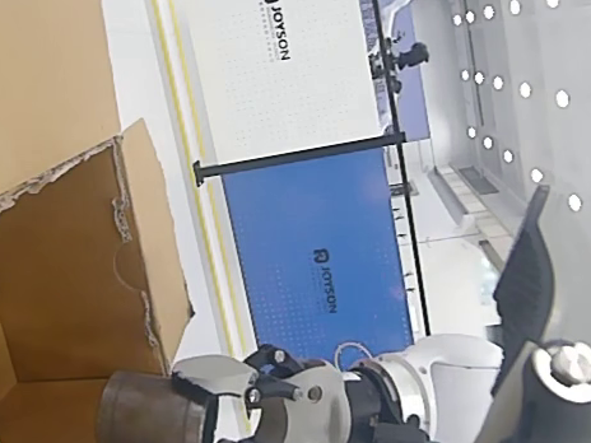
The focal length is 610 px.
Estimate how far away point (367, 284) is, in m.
3.446
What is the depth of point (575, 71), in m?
6.674
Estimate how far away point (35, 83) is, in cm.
36.0
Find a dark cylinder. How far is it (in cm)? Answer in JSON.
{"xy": [149, 414], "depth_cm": 38.0}
